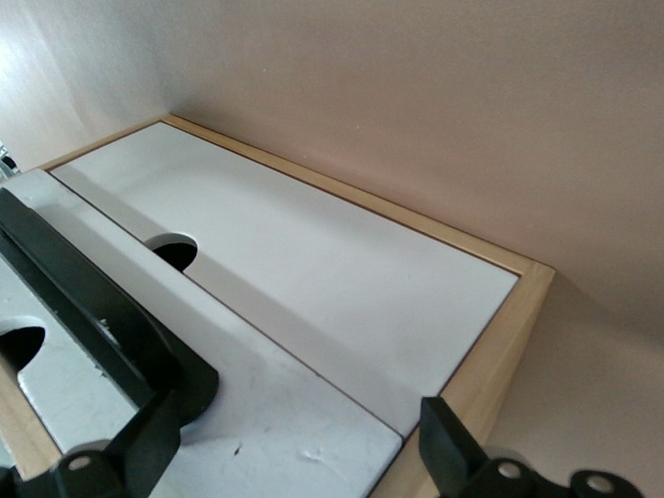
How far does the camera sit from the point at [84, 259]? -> 8.2 inches
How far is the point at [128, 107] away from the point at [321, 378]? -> 15.2 inches
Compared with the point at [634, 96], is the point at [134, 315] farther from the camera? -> yes
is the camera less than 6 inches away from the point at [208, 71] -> no
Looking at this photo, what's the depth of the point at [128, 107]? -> 16.8 inches
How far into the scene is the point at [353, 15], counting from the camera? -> 7.5 inches
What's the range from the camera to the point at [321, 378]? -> 6.6 inches
